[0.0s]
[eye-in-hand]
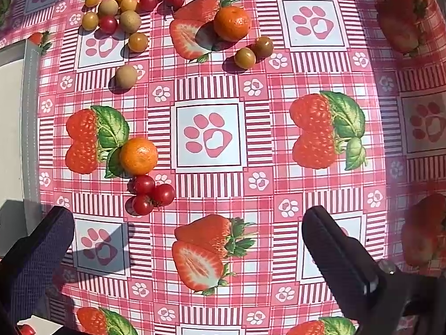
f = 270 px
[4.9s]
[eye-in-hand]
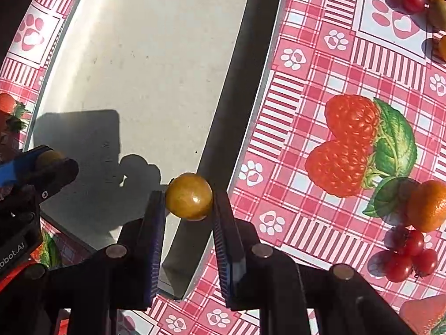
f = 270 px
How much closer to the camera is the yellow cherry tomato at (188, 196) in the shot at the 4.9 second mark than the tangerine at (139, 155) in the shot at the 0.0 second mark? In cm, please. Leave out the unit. 14.4
